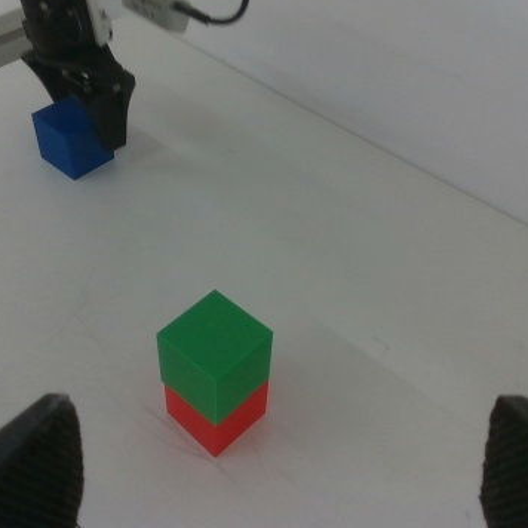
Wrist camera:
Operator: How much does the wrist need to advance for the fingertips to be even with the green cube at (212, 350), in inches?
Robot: Estimated 10.0 inches.
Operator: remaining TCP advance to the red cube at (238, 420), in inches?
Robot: Around 11.3 inches forward.
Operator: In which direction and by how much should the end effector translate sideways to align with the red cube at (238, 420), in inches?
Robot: From here, 0.7 inches left.
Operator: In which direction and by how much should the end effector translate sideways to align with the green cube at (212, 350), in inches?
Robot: 1.2 inches left, more or less.
